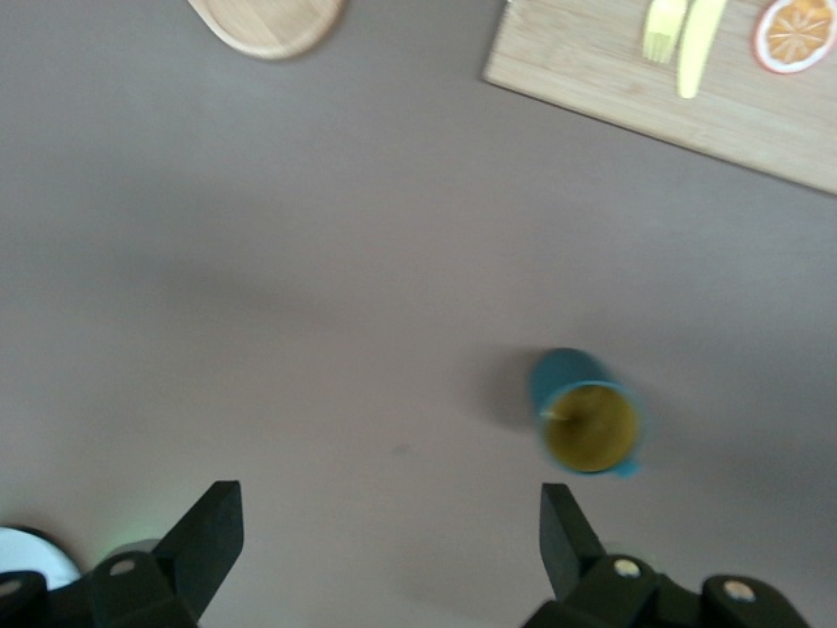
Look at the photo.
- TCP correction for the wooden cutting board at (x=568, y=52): right: 13.0 centimeters, up: 26.0 centimeters
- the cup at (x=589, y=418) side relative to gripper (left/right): right
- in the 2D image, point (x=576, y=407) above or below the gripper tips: above
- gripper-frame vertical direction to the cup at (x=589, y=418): down
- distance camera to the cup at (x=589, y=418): 46.8 centimeters
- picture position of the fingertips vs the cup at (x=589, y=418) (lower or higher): lower
